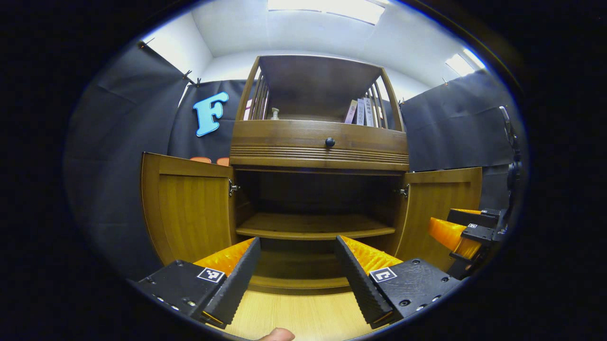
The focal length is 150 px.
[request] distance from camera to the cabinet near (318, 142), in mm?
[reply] 363
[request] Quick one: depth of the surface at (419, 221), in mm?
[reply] 262
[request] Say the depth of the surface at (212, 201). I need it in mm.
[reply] 292
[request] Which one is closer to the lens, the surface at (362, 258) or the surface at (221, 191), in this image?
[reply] surface at (362, 258)
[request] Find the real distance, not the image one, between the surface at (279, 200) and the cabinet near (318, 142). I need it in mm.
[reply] 406
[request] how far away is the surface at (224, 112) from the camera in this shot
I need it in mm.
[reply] 758
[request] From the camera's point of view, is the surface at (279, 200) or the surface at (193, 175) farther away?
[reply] surface at (279, 200)
